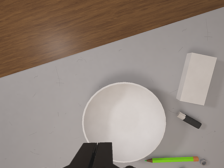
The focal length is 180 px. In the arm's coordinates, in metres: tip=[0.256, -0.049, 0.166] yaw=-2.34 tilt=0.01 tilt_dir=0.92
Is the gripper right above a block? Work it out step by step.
Block: pixel (196, 78)
Going straight down, the gripper lands at: (114, 95)
Offset right in the picture ≈ 0.160 m
Offset up in the picture ≈ 0.032 m
Picture right, in the arm's axes = (cos(yaw), sin(yaw)) = (cos(-2.34), sin(-2.34)) = (-0.696, -0.718)
Picture up, in the arm's axes = (-sin(yaw), cos(yaw)) = (0.718, -0.696)
Move = offset right * picture right + offset up * picture up = 0.160 * (-0.696, -0.718) + 0.032 * (0.718, -0.696) = (-0.088, -0.137) m
New position = tip + move = (0.256, -0.049) + (-0.088, -0.137) = (0.168, -0.186) m
Length of the move = sqrt((-0.088)^2 + (-0.137)^2) = 0.163 m
Lined up (within 0.02 m)? 0.163 >= 0.02, so no
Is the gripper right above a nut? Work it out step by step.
Nut: pixel (204, 163)
Going straight down, the gripper lands at: (114, 95)
Offset right in the picture ≈ 0.195 m
Offset up in the picture ≈ -0.159 m
Picture right, in the arm's axes = (cos(yaw), sin(yaw)) = (cos(-2.34), sin(-2.34)) = (-0.696, -0.718)
Picture up, in the arm's axes = (-sin(yaw), cos(yaw)) = (0.718, -0.696)
Move = offset right * picture right + offset up * picture up = 0.195 * (-0.696, -0.718) + (-0.159) * (0.718, -0.696) = (-0.250, -0.029) m
New position = tip + move = (0.256, -0.049) + (-0.250, -0.029) = (0.006, -0.078) m
Length of the move = sqrt((-0.250)^2 + (-0.029)^2) = 0.252 m
Lined up (within 0.02 m)? 0.252 >= 0.02, so no
